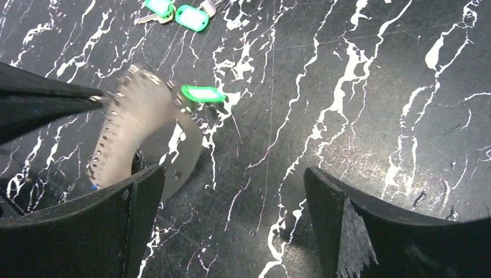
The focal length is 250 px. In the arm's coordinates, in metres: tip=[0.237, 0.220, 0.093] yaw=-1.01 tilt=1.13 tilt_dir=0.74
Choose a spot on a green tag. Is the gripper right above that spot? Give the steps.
Green tag: at (191, 17)
Going straight down, the gripper lands at: (268, 180)
Gap right in the image ≈ -0.077 m
Gap up in the image ≈ 0.180 m
Image right, in the arm's axes = (cos(yaw), sin(yaw)) = (cos(-1.01), sin(-1.01)) = (0.532, -0.847)
Image up, in the arm's axes = (-sin(yaw), cos(yaw)) = (0.847, 0.532)
Move = gap right × image right + gap up × image up = -0.077 × (0.532, -0.847) + 0.180 × (0.847, 0.532) = (0.111, 0.161) m
Target = tip + move = (0.237, 0.220) + (0.111, 0.161) = (0.348, 0.381) m
Length of the move = √(0.111² + 0.161²) = 0.196 m
Lined up (within 0.02 m)? 0.196 ≥ 0.02, so no
